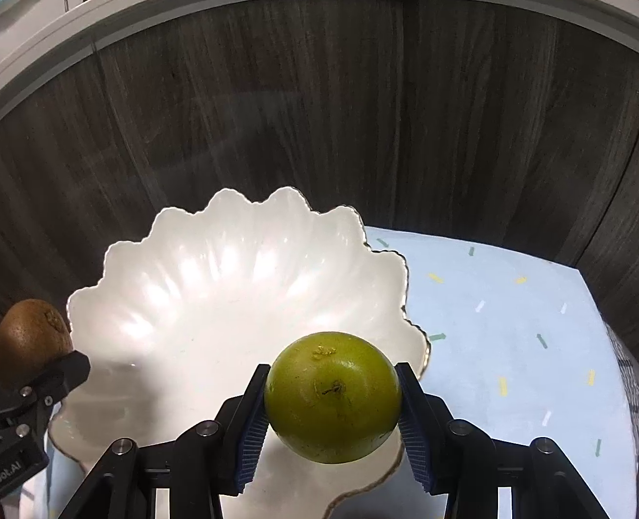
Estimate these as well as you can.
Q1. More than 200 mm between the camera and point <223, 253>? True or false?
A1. true

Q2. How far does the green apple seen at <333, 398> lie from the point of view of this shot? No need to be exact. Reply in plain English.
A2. About 79 mm.

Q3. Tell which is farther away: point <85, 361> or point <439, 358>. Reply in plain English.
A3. That would be point <439, 358>.

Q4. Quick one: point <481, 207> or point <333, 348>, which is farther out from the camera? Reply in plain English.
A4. point <481, 207>

